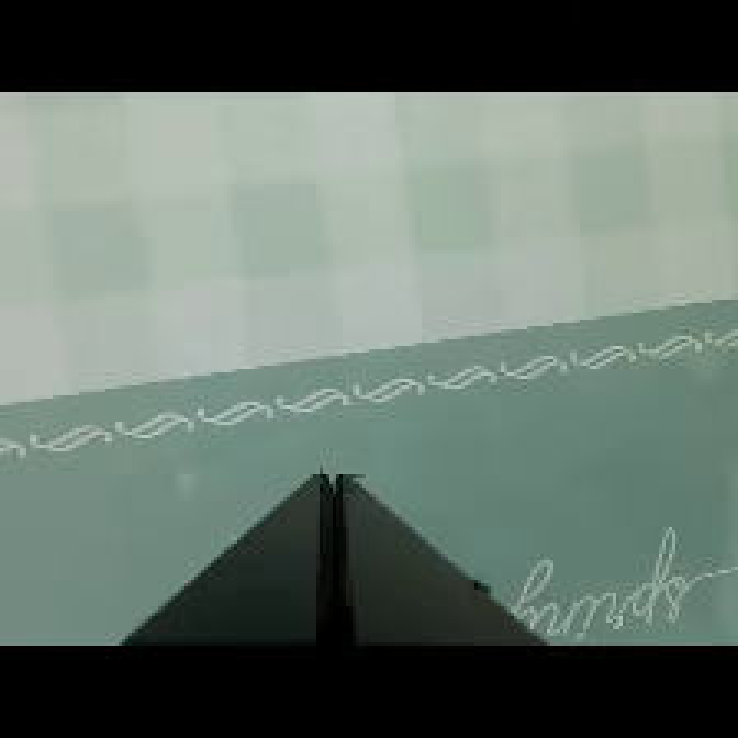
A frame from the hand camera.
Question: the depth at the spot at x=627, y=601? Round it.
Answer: around 38 centimetres

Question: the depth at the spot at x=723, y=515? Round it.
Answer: around 38 centimetres

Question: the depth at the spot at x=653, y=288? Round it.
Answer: around 37 centimetres

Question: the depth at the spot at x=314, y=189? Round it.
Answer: around 34 centimetres

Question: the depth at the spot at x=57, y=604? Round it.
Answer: around 33 centimetres

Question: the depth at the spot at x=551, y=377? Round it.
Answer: around 37 centimetres

